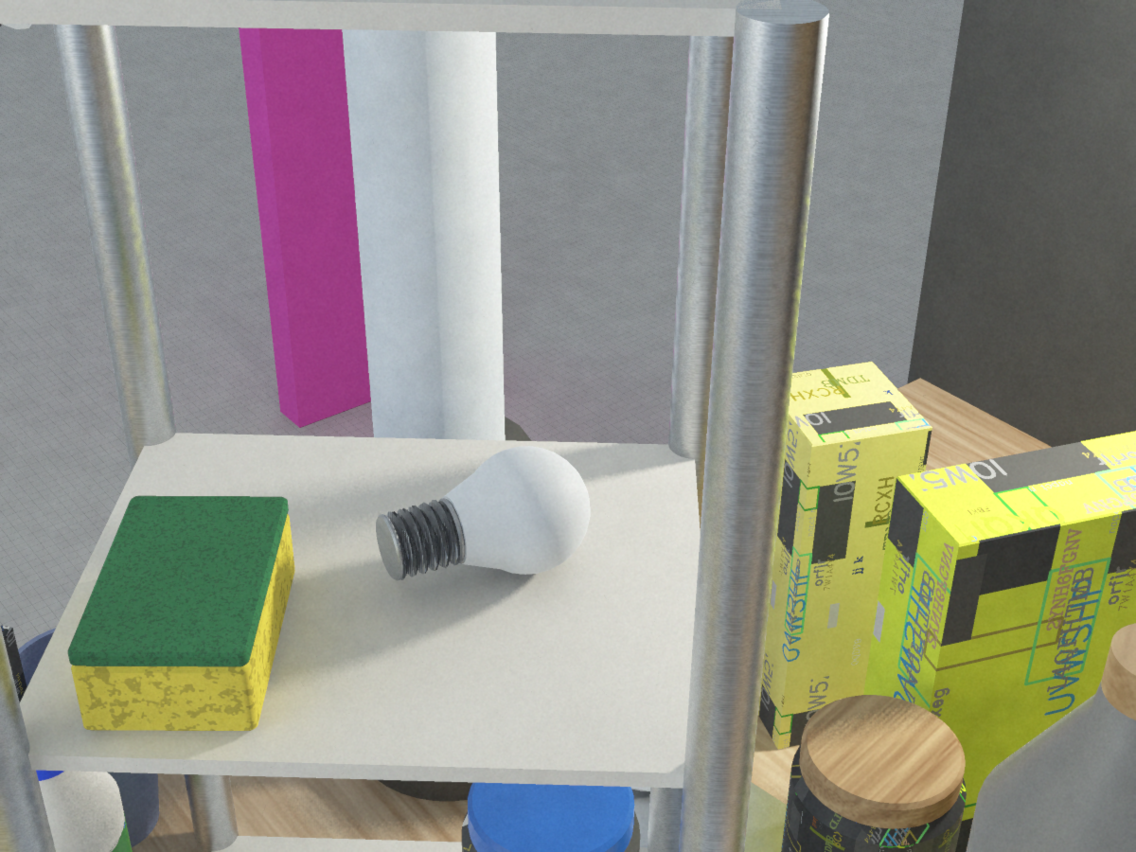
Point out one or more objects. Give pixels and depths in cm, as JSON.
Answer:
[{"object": "jar", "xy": [875, 780], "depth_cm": 65.5}, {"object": "bulb", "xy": [493, 519], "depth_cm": 55.4}]

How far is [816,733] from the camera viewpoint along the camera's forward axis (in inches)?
26.73

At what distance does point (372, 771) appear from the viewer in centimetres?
49.9

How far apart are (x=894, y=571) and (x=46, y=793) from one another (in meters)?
0.400

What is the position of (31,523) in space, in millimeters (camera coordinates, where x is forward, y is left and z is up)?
(2356, 827, -151)

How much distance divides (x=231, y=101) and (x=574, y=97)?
877 mm

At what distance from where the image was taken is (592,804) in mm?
635

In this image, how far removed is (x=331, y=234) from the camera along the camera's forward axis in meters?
2.458

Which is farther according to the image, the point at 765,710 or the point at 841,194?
the point at 841,194

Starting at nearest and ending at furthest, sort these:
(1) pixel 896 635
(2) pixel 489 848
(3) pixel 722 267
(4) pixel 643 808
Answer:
(3) pixel 722 267
(2) pixel 489 848
(1) pixel 896 635
(4) pixel 643 808

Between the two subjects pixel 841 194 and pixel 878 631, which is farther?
pixel 841 194

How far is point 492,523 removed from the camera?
1.818 feet

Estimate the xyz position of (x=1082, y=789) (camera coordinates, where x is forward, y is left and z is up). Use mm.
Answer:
(476, -161, -113)

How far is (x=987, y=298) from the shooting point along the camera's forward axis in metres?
1.137

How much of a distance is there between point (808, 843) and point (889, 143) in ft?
10.562

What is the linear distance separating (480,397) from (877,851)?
272 mm

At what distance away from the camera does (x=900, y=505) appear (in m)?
0.715

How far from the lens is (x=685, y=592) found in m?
0.575
